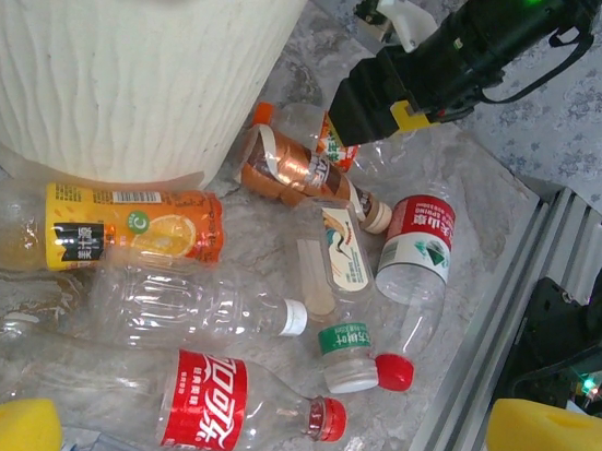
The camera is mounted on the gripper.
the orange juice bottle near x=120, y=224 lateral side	Left
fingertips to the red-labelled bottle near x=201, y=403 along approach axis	128mm
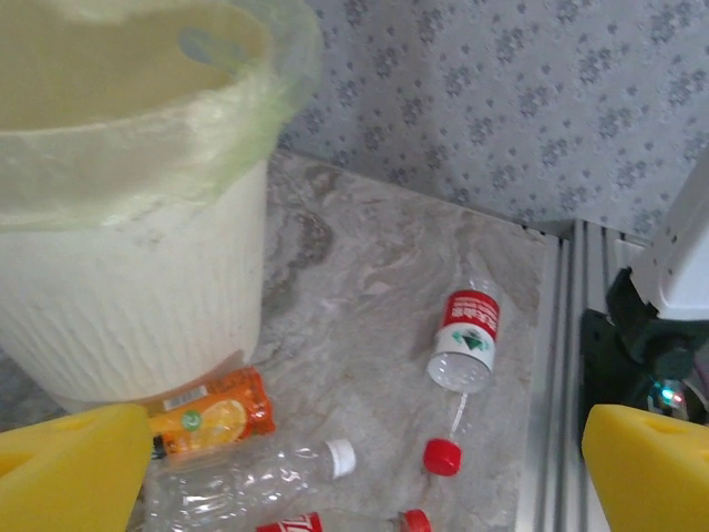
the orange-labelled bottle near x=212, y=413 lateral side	Left
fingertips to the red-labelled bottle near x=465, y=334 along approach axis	295mm
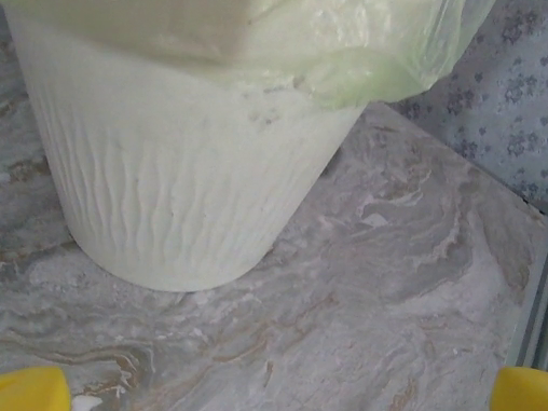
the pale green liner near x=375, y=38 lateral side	Right
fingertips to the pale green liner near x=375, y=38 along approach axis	120mm
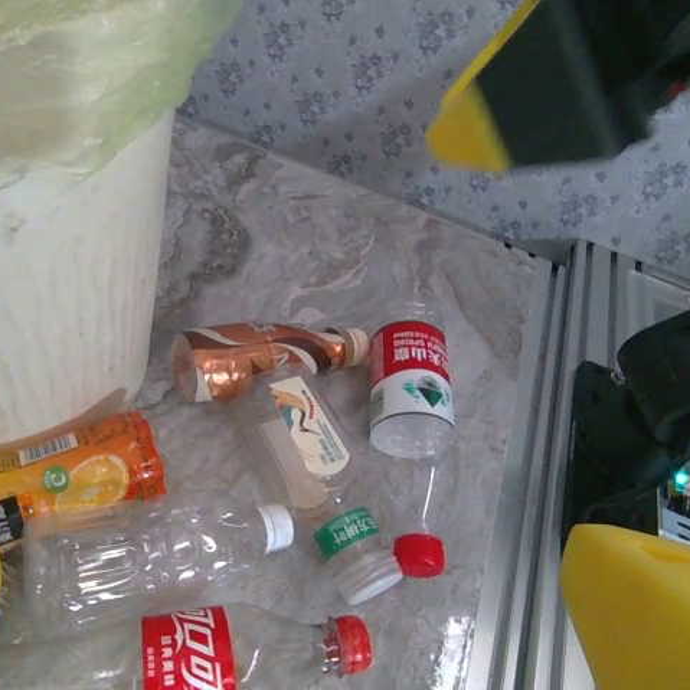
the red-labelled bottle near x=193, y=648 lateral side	Left
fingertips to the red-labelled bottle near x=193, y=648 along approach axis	121mm
